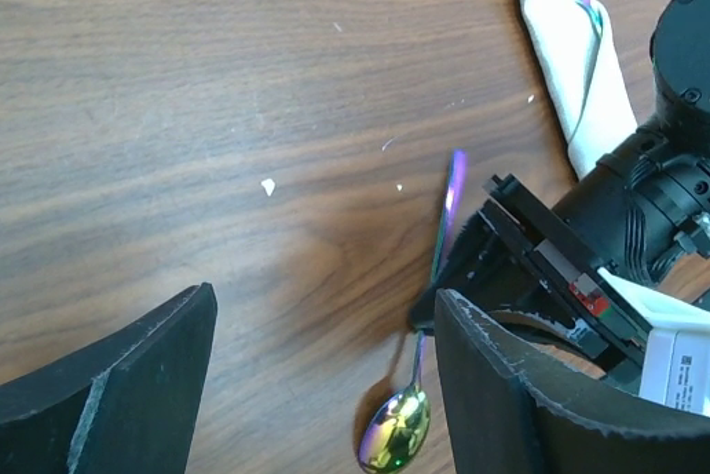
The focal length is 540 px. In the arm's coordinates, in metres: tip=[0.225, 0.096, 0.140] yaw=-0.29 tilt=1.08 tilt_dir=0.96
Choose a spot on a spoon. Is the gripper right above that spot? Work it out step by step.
Spoon: pixel (394, 436)
Where the gripper would land: (197, 298)
Offset right in the image ≈ 0.109 m
Offset up in the image ≈ -0.075 m
Image right, in the arm's axes = (cos(yaw), sin(yaw)) = (cos(-0.29), sin(-0.29)) = (0.958, -0.286)
Image up, in the arm's axes = (-sin(yaw), cos(yaw)) = (0.286, 0.958)
Move = offset right × image right + offset up × image up = 0.109 × (0.958, -0.286) + (-0.075) × (0.286, 0.958) = (0.083, -0.103) m
Goal = tip + move = (0.225, 0.096) + (0.083, -0.103) = (0.308, -0.007) m
Distance to move = √(0.083² + (-0.103)²) = 0.132 m
Lined up (within 0.02 m)? 0.132 ≥ 0.02, so no
